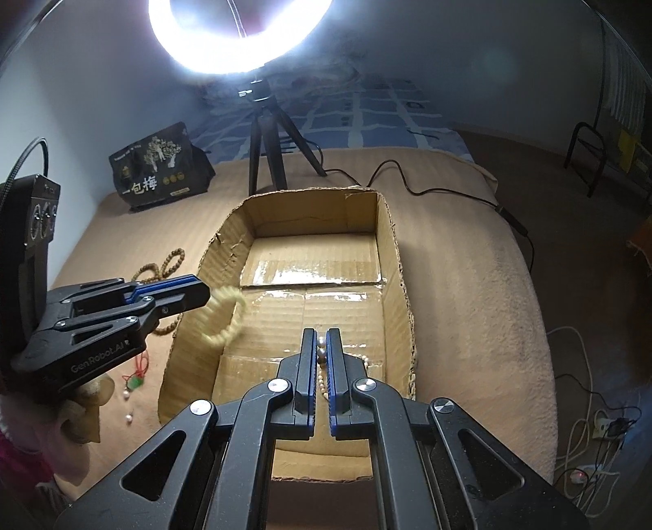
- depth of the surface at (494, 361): 18 centimetres
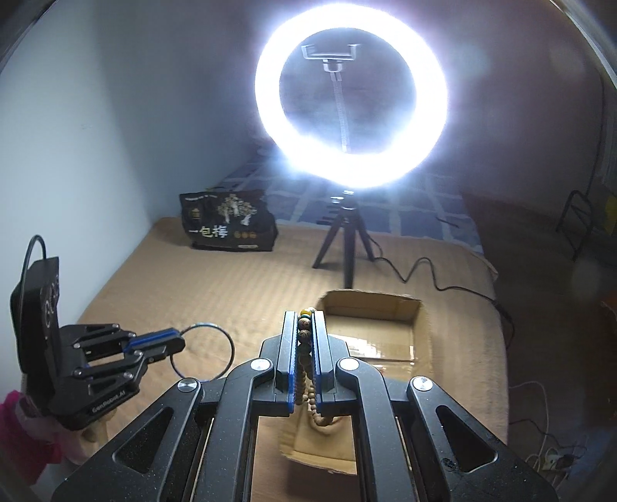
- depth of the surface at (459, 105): 100 centimetres
